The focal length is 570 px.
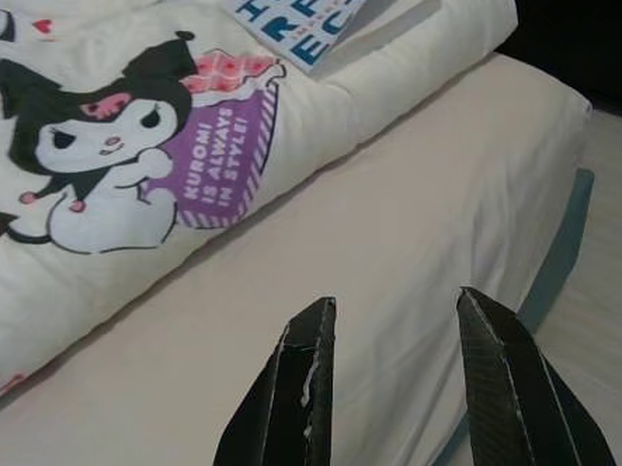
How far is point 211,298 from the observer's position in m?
0.450

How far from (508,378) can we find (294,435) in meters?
0.032

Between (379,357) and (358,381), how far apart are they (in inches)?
0.89

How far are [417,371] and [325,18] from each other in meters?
0.312

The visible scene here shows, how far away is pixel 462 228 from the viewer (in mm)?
449

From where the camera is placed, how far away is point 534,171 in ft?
1.610

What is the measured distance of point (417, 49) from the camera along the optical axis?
0.507m

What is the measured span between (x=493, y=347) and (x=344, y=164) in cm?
43.1

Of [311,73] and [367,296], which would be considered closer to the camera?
[367,296]

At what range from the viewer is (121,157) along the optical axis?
43.2 centimetres

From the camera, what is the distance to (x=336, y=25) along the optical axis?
492mm

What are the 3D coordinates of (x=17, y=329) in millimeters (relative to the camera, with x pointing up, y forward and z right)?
(-65, 405, -198)

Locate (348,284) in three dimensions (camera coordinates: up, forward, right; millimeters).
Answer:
(-38, 431, 29)

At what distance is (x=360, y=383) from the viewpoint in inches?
15.38

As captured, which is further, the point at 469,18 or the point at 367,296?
the point at 469,18

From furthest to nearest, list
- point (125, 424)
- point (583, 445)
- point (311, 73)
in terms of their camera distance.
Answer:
point (311, 73), point (125, 424), point (583, 445)

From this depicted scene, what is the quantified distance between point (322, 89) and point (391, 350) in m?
0.223

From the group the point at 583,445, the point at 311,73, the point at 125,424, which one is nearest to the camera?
the point at 583,445

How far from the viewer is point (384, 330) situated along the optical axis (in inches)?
16.01

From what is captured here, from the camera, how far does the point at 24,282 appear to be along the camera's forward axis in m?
0.405

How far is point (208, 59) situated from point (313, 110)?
0.359 feet

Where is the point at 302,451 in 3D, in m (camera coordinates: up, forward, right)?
(-0.028, 0.074, -0.001)

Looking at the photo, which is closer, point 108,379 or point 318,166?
point 108,379
